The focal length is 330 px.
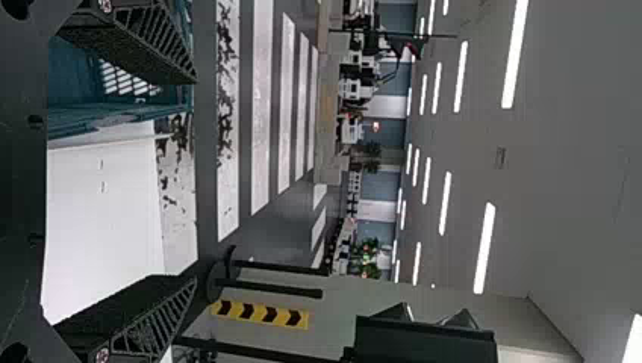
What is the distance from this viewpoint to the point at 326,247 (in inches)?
386.47

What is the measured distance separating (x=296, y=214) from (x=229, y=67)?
3222mm

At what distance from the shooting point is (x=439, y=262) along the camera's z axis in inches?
248.42

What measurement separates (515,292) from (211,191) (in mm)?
3028

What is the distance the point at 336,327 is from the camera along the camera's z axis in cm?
248.5

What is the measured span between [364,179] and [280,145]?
36.156ft

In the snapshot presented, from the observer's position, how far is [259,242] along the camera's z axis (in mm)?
3711

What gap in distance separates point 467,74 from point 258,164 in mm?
4109

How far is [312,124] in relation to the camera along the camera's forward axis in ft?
20.37

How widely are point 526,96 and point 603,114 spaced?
1.23 meters

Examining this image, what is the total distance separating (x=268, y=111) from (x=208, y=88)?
4.471 feet

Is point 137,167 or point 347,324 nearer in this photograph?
point 137,167

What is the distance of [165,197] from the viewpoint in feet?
6.34

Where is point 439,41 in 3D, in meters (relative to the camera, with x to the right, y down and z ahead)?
(2.990, -3.498, 8.234)

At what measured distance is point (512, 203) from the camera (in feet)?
11.36

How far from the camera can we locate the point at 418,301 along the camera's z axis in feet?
9.31

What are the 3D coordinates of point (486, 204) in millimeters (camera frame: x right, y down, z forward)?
(2099, 318, 4147)

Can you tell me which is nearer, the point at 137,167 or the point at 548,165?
the point at 137,167

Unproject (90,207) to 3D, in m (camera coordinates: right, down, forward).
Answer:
(-0.369, 0.045, 0.520)

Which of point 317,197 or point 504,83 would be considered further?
point 317,197

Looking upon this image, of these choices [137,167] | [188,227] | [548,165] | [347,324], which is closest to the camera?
[137,167]

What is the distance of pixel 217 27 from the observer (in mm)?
2369

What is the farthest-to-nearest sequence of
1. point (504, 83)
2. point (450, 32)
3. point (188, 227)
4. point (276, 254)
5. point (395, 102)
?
point (395, 102), point (450, 32), point (276, 254), point (504, 83), point (188, 227)
